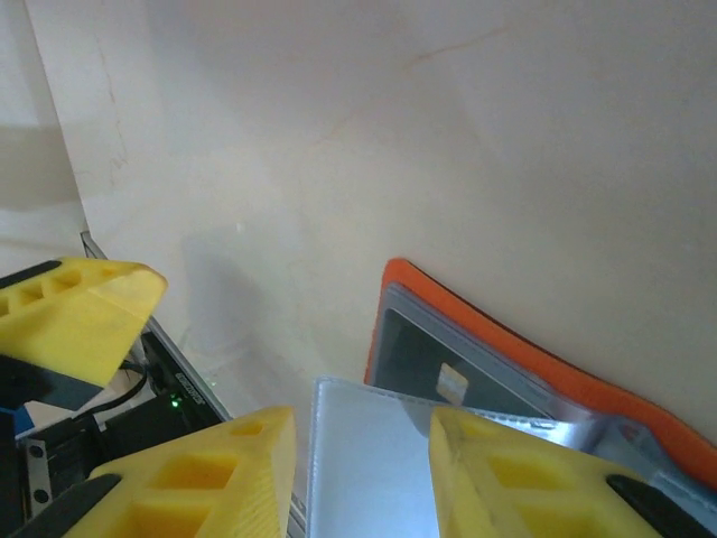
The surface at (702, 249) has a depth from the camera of 75 millimeters.
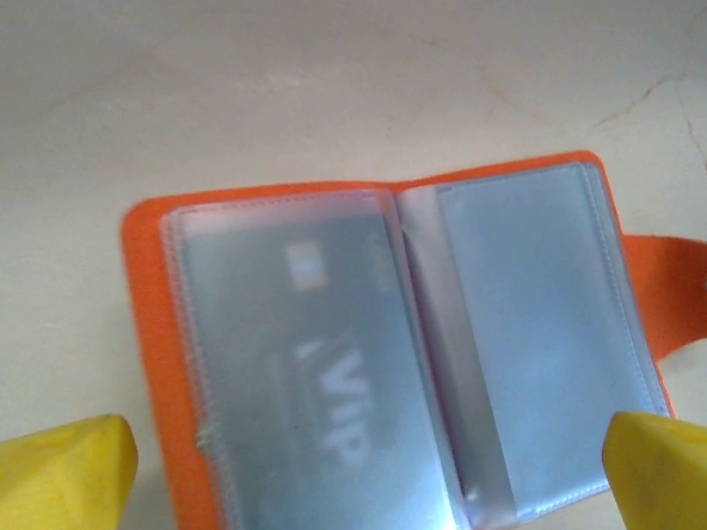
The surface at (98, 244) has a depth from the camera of 124 millimeters.
